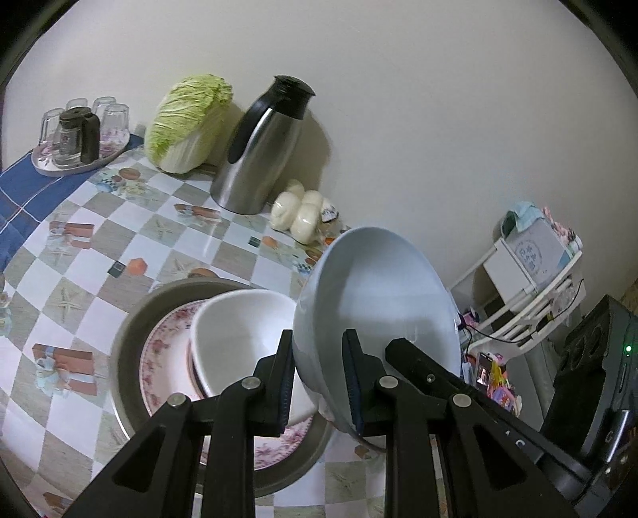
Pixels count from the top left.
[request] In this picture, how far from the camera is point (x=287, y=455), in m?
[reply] about 0.179 m
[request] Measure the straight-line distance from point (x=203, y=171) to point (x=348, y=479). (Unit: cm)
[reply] about 63.0 cm
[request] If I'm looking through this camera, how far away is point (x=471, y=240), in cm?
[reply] about 67.7 cm
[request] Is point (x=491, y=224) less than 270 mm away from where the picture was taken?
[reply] no
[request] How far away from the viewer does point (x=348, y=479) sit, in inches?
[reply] about 9.1 in
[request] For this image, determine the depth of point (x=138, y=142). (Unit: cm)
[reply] about 40.7 cm
